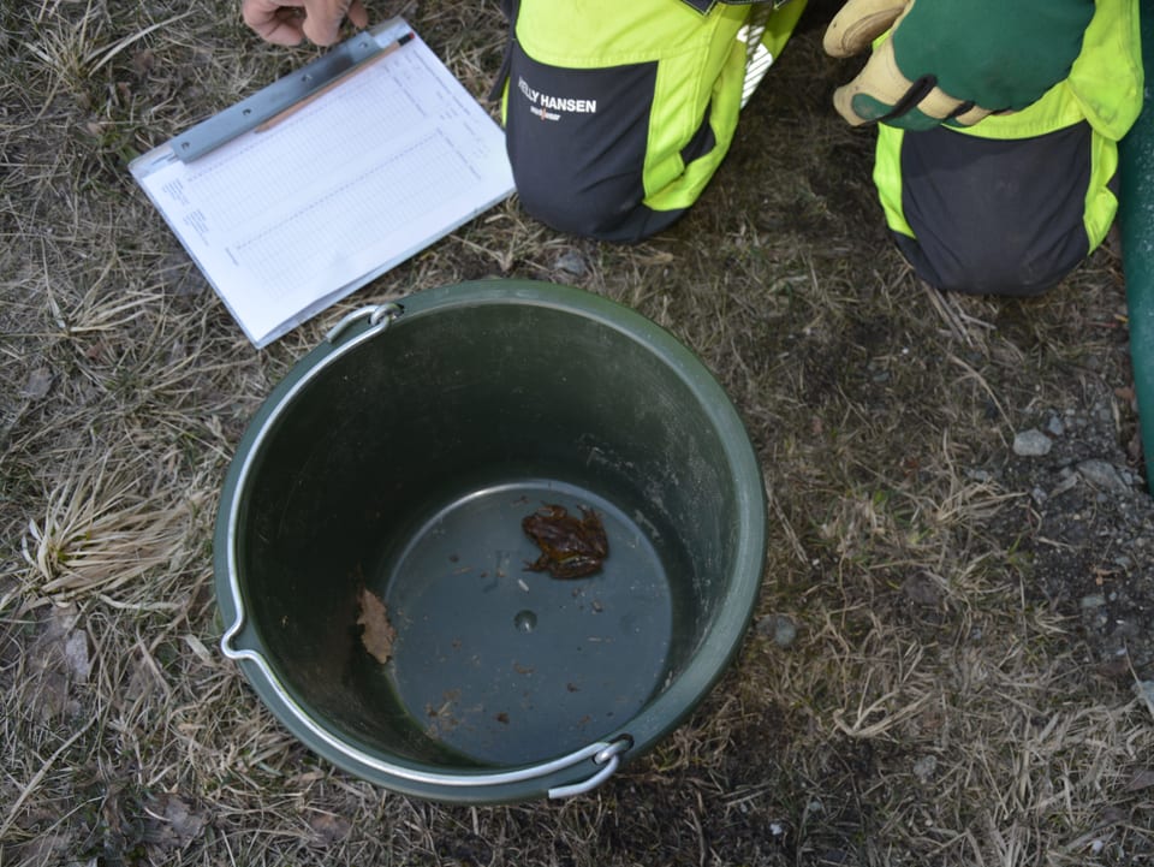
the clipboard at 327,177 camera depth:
106.8 centimeters
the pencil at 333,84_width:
0.6 centimeters
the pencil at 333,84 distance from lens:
109.0 centimeters
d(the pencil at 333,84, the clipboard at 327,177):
8.0 centimeters
